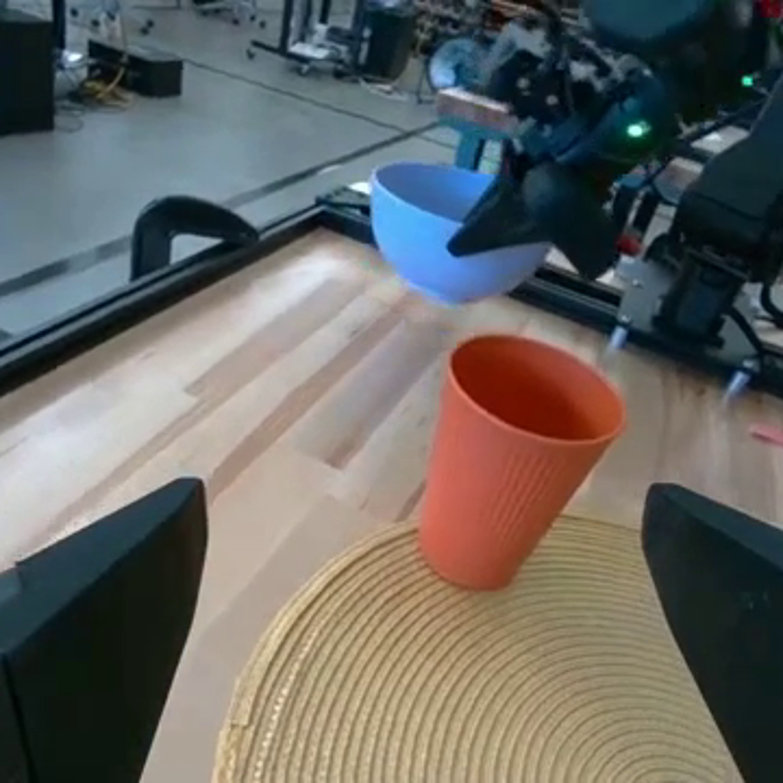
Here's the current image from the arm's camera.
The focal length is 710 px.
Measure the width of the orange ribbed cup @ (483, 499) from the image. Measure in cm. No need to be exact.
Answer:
Maybe 7 centimeters.
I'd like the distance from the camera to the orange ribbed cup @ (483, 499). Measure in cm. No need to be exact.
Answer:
It's roughly 32 centimeters from the lens.
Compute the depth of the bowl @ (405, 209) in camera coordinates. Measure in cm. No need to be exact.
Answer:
I'd estimate 48 centimeters.
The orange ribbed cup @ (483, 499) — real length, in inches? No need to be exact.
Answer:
around 5 inches
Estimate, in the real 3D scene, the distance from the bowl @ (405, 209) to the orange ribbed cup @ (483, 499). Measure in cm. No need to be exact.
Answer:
~24 centimeters
